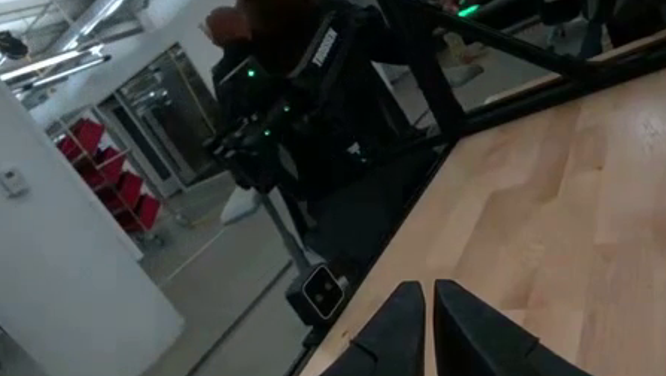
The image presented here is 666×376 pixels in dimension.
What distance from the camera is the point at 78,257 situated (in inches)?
100.28

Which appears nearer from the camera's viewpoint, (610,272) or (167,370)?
(610,272)

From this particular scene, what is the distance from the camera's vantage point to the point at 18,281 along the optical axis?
2.359 meters

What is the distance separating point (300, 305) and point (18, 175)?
244.5cm

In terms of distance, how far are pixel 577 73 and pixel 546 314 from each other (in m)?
0.459

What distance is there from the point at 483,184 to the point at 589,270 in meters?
0.252

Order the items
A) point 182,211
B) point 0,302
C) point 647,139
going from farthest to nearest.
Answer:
point 182,211, point 0,302, point 647,139

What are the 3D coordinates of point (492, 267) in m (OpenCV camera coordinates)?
(0.142, 0.071, 0.417)

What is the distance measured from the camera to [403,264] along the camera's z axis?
51.5cm

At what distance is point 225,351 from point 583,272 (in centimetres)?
231.2

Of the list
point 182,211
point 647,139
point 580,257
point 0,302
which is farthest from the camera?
point 182,211

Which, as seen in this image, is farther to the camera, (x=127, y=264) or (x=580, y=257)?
(x=127, y=264)

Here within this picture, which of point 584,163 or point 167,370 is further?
point 167,370

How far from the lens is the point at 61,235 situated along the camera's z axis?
251.4cm

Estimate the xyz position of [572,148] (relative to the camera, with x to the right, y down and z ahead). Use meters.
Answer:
(0.279, -0.046, 0.539)

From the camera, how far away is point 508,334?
0.071 m

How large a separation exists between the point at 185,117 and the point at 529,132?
16.395 feet

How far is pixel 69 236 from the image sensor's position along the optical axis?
2535 mm

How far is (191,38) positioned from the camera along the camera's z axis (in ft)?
17.229

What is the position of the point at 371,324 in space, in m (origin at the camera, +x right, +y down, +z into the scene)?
(0.006, 0.022, 0.078)

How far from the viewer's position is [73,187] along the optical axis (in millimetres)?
2631

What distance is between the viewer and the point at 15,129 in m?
2.511

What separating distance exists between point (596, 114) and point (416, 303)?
1.985 feet
